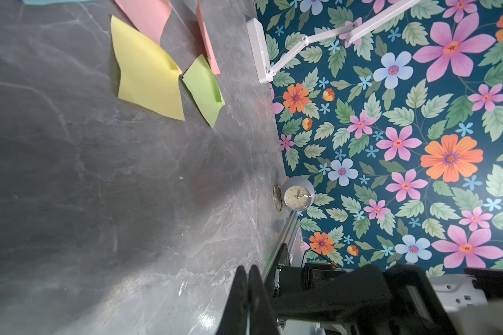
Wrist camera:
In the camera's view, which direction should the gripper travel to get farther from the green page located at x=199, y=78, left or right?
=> right
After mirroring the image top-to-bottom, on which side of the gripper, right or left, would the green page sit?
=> left
